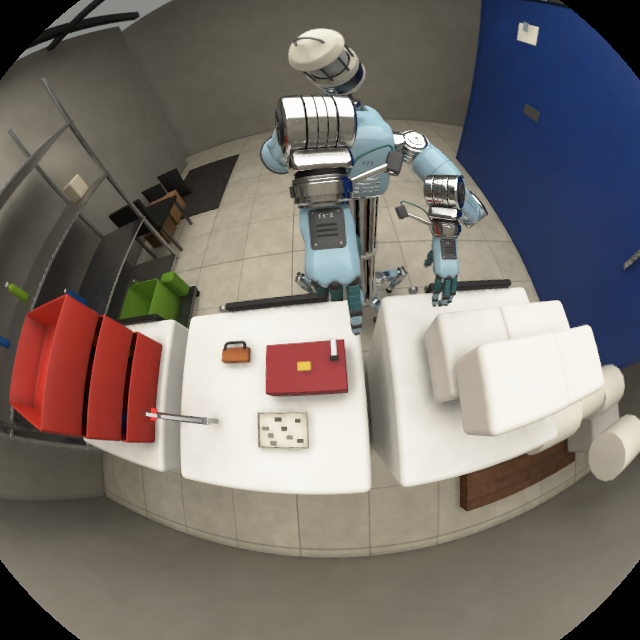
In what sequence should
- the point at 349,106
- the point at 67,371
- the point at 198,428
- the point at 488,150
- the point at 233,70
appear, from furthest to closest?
the point at 233,70 > the point at 488,150 > the point at 198,428 > the point at 67,371 > the point at 349,106

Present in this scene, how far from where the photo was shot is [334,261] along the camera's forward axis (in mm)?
222

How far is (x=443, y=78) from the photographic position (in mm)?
2070

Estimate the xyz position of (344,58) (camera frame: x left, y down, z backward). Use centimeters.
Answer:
(-5.6, -60.0, -31.5)

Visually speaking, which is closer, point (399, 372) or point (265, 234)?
point (399, 372)

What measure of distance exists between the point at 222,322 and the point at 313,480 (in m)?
0.587

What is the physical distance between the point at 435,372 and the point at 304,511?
1.284m

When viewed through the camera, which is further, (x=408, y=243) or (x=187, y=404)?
(x=408, y=243)

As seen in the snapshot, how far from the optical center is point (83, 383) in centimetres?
43.0

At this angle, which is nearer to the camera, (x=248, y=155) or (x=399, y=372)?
(x=399, y=372)

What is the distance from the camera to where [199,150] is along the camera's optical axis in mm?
3280

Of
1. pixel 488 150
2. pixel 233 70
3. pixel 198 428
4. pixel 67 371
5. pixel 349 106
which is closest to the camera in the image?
pixel 349 106

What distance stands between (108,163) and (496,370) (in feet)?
11.504

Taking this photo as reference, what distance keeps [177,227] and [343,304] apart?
103.46 inches

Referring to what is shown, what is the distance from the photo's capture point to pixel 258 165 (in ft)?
8.766

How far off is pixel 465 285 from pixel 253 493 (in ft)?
5.425

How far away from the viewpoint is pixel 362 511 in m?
1.142

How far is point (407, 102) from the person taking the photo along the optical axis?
2635 millimetres

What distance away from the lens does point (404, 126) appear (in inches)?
111.82

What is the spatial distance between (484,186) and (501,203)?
370mm

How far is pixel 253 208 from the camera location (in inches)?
89.72

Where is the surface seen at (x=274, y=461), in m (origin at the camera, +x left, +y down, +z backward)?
(0.129, 0.402, -0.596)

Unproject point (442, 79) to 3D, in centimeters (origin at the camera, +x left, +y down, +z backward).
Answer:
(-196.0, -384.8, -209.3)
